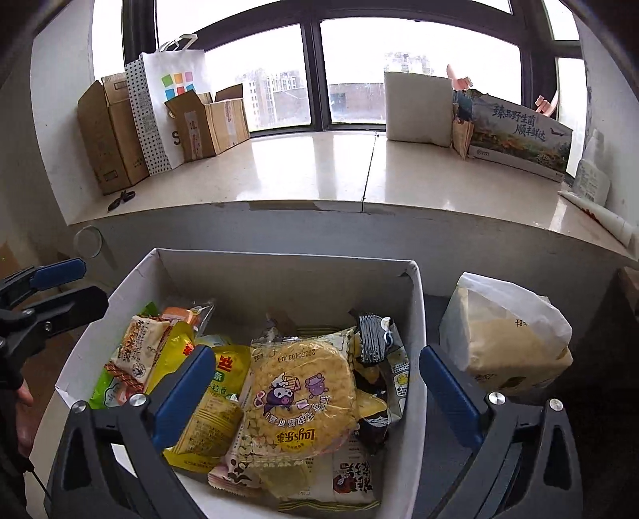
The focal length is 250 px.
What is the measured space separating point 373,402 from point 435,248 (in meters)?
0.196

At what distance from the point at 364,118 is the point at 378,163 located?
43.5 centimetres

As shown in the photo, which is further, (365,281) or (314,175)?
(314,175)

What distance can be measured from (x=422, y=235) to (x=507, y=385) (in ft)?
0.615

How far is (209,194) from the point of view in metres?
0.336

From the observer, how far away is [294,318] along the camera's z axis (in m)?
0.257

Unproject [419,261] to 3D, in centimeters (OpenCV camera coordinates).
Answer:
(12.7, -1.8, 28.0)

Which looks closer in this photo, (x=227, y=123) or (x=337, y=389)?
(x=337, y=389)

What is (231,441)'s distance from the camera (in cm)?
13.7

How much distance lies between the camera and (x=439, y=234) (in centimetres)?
25.0

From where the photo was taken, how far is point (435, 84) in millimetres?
373

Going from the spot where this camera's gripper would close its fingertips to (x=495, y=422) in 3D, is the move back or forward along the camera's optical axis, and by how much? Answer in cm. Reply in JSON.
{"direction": "back", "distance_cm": 8.0}

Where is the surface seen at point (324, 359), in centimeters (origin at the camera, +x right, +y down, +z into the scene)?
(0.6, 5.4, 15.3)

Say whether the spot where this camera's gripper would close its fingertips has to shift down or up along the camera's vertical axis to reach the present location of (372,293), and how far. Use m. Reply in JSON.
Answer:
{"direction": "up", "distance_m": 0.022}

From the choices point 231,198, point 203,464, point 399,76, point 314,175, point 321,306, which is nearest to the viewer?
point 203,464

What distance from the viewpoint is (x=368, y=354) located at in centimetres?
14.6

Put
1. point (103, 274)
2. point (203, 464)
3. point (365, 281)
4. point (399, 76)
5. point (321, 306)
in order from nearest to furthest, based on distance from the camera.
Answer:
point (203, 464) → point (365, 281) → point (321, 306) → point (399, 76) → point (103, 274)

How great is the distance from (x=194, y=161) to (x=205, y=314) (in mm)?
573

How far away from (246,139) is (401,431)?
2.807 feet

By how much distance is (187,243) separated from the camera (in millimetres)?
370

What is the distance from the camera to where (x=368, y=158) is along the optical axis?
393 millimetres

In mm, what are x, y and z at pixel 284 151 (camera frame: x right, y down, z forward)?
(-67, -272, 485)

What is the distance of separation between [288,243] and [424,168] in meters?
0.248

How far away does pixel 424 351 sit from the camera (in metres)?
0.102

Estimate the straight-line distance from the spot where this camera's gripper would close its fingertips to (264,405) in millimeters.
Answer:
62

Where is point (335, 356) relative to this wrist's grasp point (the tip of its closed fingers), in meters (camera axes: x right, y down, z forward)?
(0.012, 0.015, 0.022)

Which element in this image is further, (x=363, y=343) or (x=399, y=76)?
(x=399, y=76)
